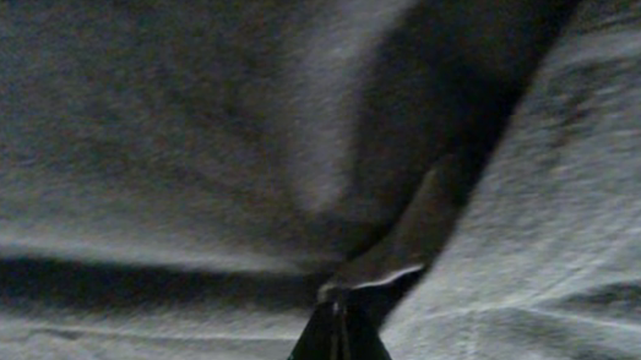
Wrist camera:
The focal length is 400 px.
the spot at pixel (64, 129) z distance from camera (centimeters): 8
farther object (the spot at pixel (226, 234) | the spot at pixel (146, 9)): spot at pixel (226, 234)
the spot at pixel (434, 3) range from camera (centimeters): 6
larger camera distance the spot at pixel (9, 322) or the spot at pixel (74, 165): spot at pixel (9, 322)
